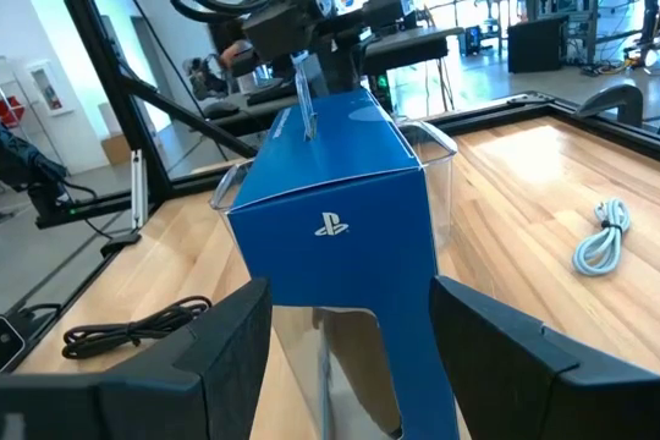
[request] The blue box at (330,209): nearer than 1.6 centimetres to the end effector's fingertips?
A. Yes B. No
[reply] B
